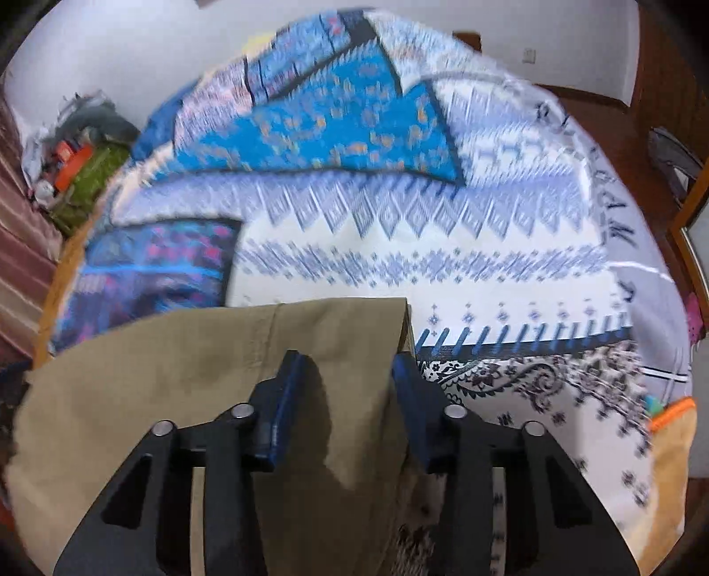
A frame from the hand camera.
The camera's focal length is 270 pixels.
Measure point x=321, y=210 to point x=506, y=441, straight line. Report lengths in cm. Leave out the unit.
14.9
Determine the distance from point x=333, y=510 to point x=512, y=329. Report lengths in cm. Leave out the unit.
11.5
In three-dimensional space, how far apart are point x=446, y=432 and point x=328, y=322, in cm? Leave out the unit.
7.0
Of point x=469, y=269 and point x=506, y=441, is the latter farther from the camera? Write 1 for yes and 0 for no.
0
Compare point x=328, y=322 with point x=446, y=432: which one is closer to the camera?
point x=446, y=432
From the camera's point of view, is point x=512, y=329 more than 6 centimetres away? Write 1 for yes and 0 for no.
1
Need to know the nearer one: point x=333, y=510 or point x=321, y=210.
point x=333, y=510
